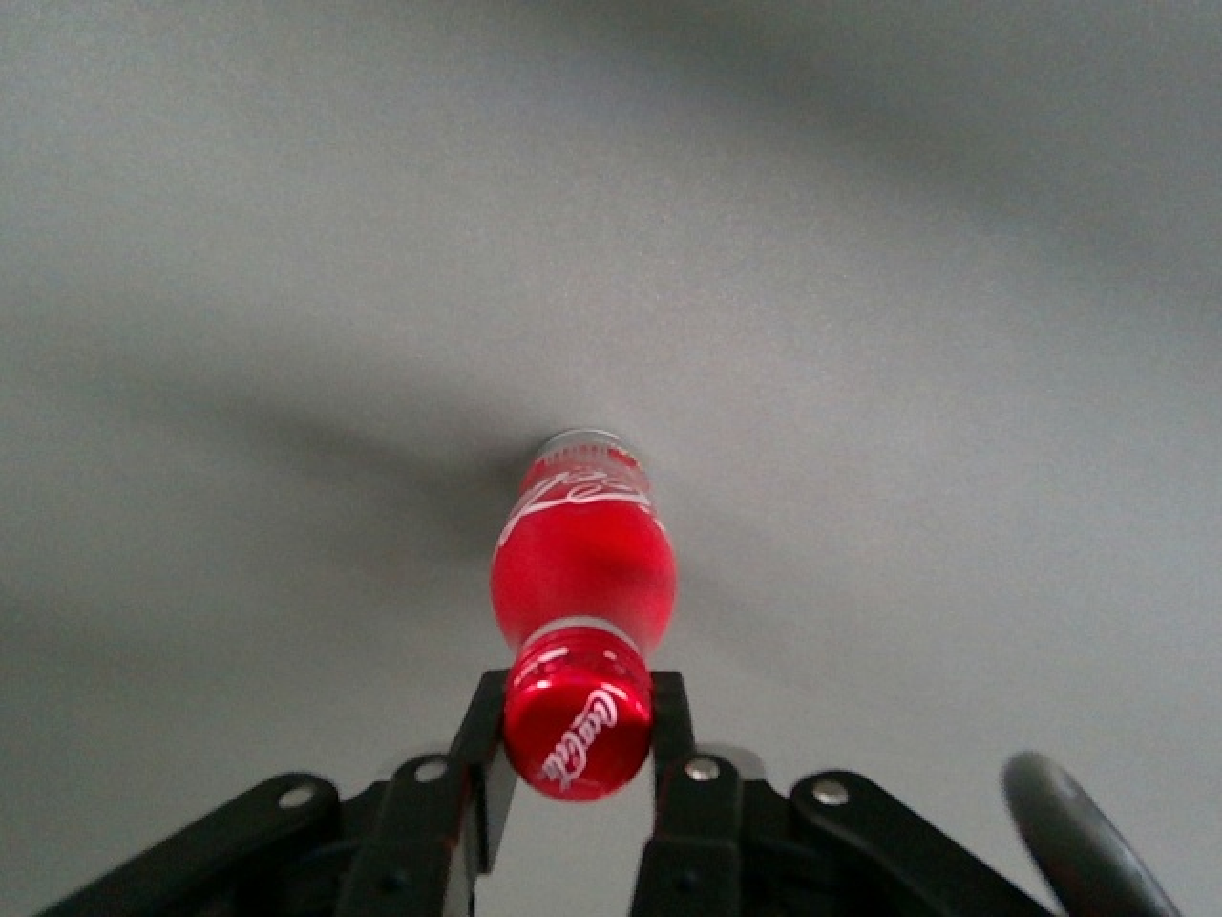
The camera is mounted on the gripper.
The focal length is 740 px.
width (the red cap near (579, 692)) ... 2.5 cm
